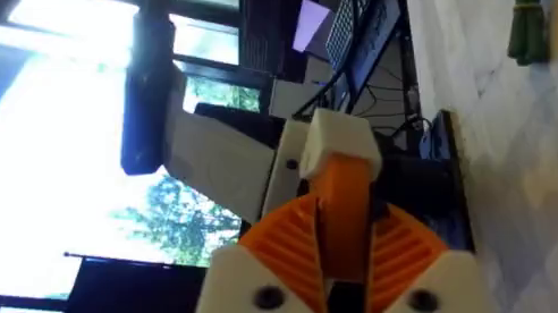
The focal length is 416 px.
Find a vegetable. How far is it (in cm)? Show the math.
Position in the image: (529, 27)
Edge pixels: (512, 26), (548, 26)
Apparent size = 548 - 512 = 36 px
Physical size ≈ 3.1 cm
Depth = focal length * physical size / apparent size = 416 * 3.1 / 36 = 35.8 cm
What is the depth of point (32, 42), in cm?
299.0
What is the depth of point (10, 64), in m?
2.936
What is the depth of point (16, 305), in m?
2.324
